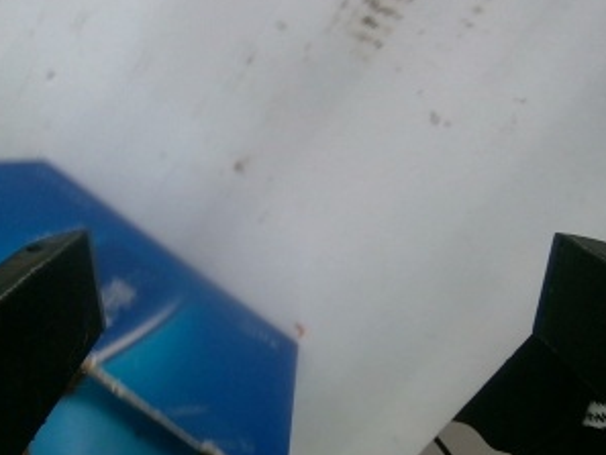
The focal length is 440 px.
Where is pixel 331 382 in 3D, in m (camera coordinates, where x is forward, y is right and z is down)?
(0.358, 0.023, 0.125)

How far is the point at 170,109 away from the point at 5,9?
140 millimetres

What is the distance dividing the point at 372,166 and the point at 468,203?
0.075m

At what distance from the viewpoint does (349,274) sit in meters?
0.341

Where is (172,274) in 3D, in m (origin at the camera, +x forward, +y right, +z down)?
(0.314, -0.094, 0.034)

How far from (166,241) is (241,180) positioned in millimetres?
77

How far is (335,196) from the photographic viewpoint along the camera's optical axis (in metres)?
0.330

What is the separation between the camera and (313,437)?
0.369 m

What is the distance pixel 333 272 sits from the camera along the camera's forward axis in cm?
34.1

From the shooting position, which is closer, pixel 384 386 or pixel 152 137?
pixel 152 137

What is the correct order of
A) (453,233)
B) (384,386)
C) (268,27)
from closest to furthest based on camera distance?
(268,27)
(453,233)
(384,386)

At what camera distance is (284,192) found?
330 millimetres

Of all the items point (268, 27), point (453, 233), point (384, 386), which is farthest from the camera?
point (384, 386)

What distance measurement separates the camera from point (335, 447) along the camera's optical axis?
0.370 meters

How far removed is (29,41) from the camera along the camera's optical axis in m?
0.311

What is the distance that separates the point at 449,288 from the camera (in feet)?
1.123

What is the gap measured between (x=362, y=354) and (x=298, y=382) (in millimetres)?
57

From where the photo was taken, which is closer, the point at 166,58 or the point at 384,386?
the point at 166,58

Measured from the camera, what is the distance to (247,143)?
323 mm

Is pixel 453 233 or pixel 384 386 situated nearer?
pixel 453 233

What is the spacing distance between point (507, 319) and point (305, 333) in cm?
15.4

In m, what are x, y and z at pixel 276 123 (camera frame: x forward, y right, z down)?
(0.320, -0.019, -0.075)

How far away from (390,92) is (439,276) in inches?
5.51
